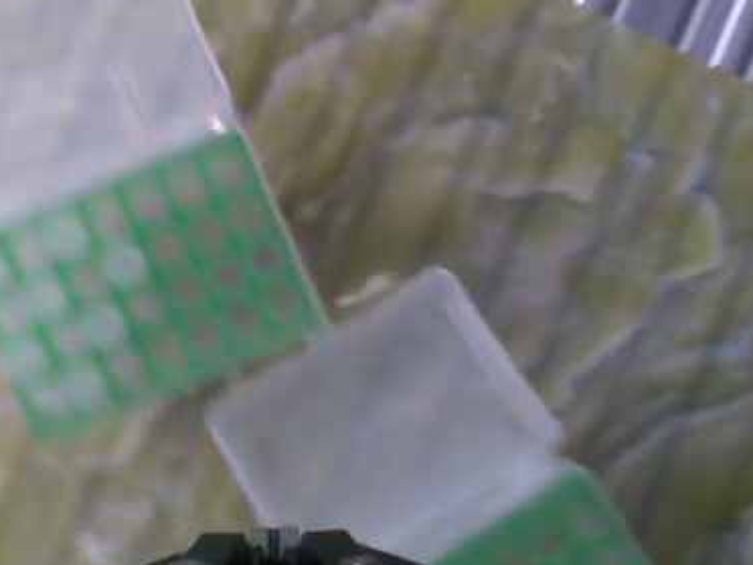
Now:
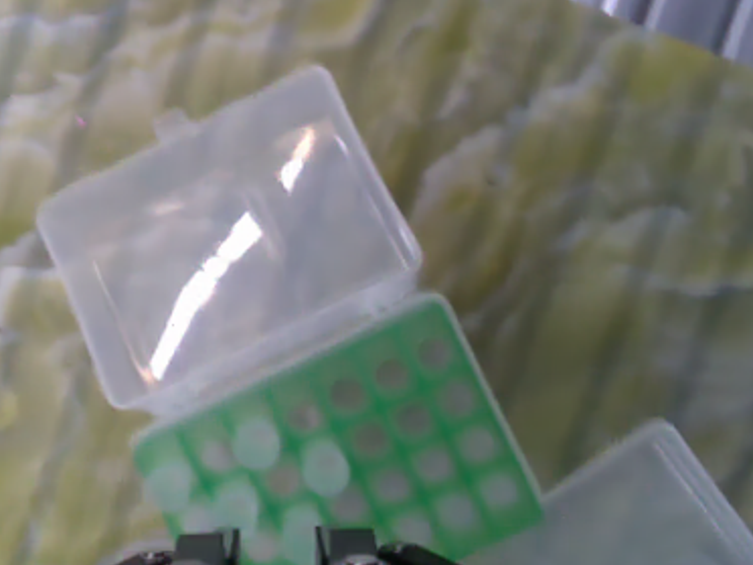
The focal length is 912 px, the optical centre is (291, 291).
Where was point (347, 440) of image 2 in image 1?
[150, 248]
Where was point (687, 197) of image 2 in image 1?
[504, 110]
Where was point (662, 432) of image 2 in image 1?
[445, 282]
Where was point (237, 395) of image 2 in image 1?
[54, 202]
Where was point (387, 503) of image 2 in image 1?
[183, 307]
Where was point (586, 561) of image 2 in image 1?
[401, 435]
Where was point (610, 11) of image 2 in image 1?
out of view
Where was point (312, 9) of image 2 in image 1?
out of view
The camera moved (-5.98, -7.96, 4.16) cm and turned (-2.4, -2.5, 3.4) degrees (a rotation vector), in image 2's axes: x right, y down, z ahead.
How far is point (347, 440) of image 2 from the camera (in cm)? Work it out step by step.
In image 1: (150, 248)
Lens distortion: small
Without the rotation = (150, 248) rotated by (2.4, 2.5, -3.4) degrees = (187, 217)
Parallax in y = 217 - 440 = -223 px
Pixels from centre = 217 - 291 = -74 px
Depth = (focal length * move down - pixels from centre * move ahead) / parallax = (912 * (-7.96) - (-74) * 4.16) / (-223) = (-7259.52 - (-307.84)) / (-223) = -6951.68 / (-223) = 31.2 cm
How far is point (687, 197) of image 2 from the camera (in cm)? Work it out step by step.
In image 1: (504, 110)
Lens distortion: small
Without the rotation = (504, 110) rotated by (2.4, 2.5, -3.4) degrees = (536, 54)
Parallax in x = 536 - 687 = -151 px
Pixels from centre = 536 - 291 = 245 px
Depth = (focal length * move right - pixels from centre * move ahead) / parallax = (912 * (-5.98) - 245 * 4.16) / (-151) = (-5453.76 - 1019.2) / (-151) = -6472.96 / (-151) = 42.9 cm
